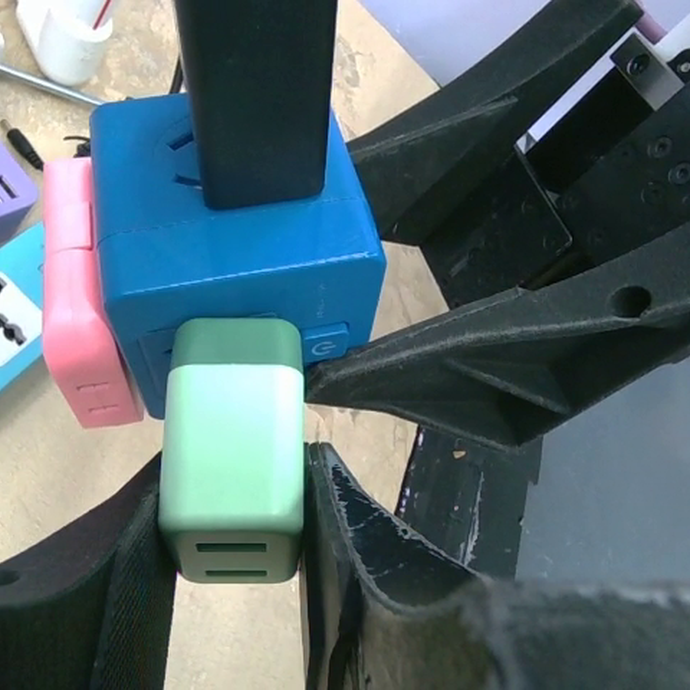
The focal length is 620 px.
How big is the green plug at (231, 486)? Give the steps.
Actual size ~ 5.3 cm
Opposite edges: (230, 583), (234, 318)
Size in pixels = sqrt((234 - 230)**2 + (583 - 318)**2) = 265 px
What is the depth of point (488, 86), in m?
0.182
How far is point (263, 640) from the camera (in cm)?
32.5
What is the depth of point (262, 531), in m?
0.107
